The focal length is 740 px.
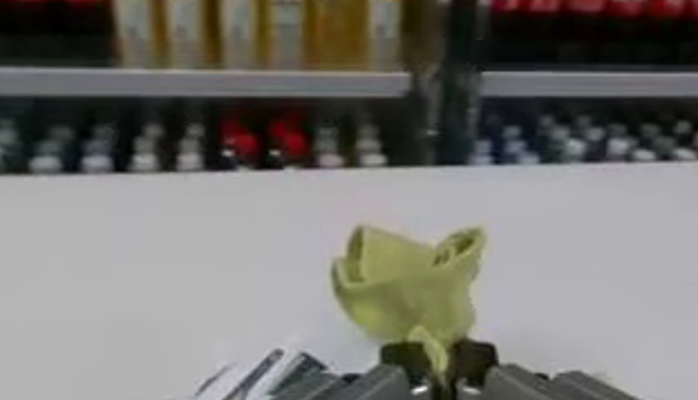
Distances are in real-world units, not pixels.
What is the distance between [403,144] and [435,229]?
637 millimetres

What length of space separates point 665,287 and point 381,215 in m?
0.212

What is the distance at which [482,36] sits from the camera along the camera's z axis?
103.7 centimetres

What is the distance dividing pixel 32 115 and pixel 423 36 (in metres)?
0.682

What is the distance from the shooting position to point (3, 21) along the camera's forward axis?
1048mm

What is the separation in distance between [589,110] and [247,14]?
721 millimetres

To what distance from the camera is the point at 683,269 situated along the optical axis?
0.522 metres

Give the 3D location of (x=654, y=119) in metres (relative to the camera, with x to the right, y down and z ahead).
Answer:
(0.611, -0.161, 1.433)

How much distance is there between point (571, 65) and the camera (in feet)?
3.891

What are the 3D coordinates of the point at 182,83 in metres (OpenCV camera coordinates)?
(-0.241, -0.170, 1.087)

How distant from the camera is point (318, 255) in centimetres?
51.6

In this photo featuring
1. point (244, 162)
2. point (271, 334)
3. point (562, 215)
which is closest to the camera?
point (271, 334)

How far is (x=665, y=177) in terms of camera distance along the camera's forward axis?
0.656 m

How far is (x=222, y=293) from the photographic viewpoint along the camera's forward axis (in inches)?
18.61

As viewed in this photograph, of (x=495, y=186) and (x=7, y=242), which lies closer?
(x=7, y=242)

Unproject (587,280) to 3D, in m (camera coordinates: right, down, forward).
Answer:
(0.165, 0.055, 0.502)

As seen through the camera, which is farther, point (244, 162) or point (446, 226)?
point (244, 162)

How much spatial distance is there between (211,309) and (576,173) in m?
0.362

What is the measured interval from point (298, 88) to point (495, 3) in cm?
33.1

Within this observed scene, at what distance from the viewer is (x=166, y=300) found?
0.466m

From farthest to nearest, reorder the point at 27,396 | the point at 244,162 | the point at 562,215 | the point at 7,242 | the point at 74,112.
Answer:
the point at 74,112 → the point at 244,162 → the point at 562,215 → the point at 7,242 → the point at 27,396

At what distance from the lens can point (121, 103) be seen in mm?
1293
